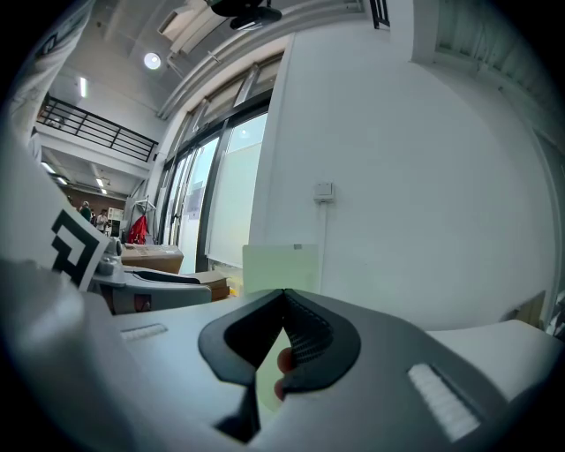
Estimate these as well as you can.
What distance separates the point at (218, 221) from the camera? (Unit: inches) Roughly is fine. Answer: 53 in
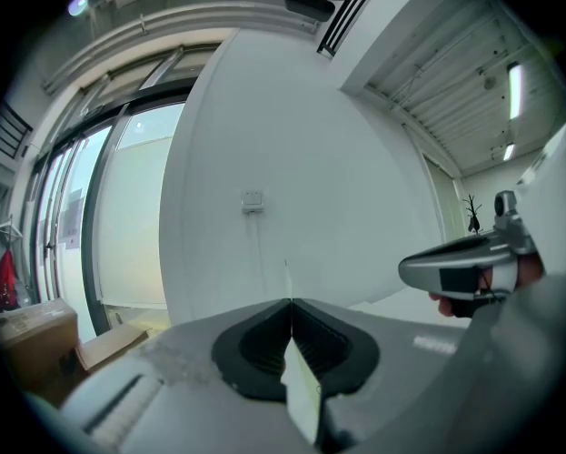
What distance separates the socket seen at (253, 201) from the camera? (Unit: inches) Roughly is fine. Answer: 20 in
